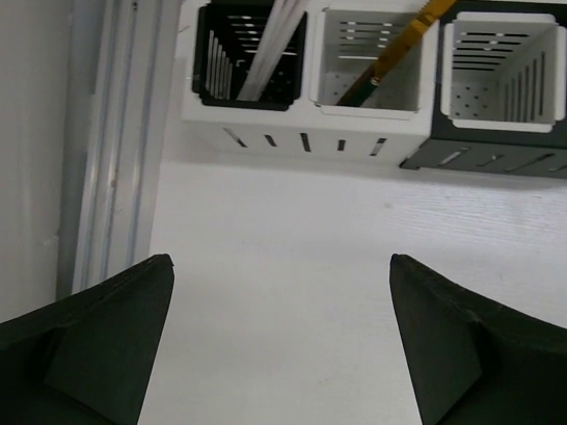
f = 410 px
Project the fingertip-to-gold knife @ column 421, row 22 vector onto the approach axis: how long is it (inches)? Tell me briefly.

Close to 8.1 in.

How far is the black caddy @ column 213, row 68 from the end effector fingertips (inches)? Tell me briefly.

Close to 9.8 in.

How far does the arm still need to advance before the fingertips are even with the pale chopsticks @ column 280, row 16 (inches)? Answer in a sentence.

The pale chopsticks @ column 280, row 16 are 9.0 in ahead.

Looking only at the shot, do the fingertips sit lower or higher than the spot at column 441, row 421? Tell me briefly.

The fingertips are higher in the shot.

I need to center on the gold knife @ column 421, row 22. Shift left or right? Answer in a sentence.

I'd say right.

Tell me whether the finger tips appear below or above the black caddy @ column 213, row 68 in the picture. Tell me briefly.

In the picture, the finger tips are below the black caddy @ column 213, row 68.

